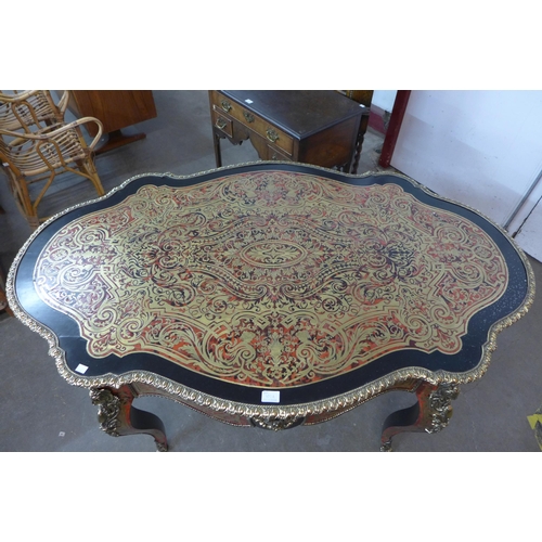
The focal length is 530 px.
> Pick the farther one: the wooden cabinet at (288, 125) or the centre table.
A) the wooden cabinet
B) the centre table
A
> What's the additional depth of the spot at pixel (156, 237) compared with the spot at pixel (195, 335)?
A) 0.25 meters
B) 0.46 meters
A
> What's the range from the camera to the spot at pixel (102, 219)?
A) 0.87 meters
B) 1.81 meters
B
> What depth would a depth sensor at the camera report for the spot at pixel (342, 437)?
A) 1.99 meters
B) 1.33 meters
C) 4.42 meters
D) 2.96 meters
A
> Length of the straight line joining the centre table at (271, 296) and the wooden cabinet at (288, 125)?
A) 2.09 meters
B) 0.98 meters
B
